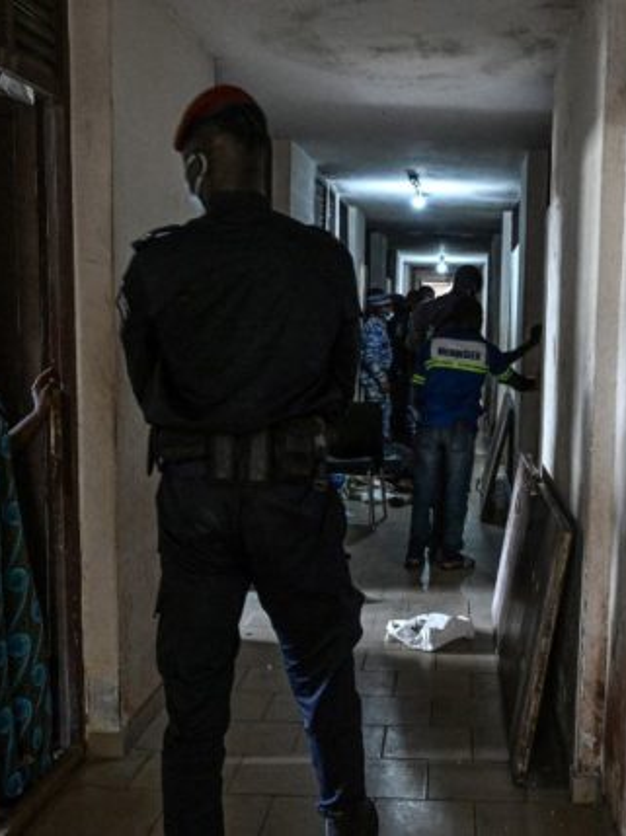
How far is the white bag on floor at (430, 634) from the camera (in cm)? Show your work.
Edge pixels: (388, 639), (474, 625)
Real size ~ 38.9 cm
Size in pixels = sqrt((474 - 388)**2 + (639 - 625)**2) = 87 px
Focal length ~ 970 px
Depth = focal length * real size / size in pixels = 970 * 38.9 / 87 = 433.7 cm
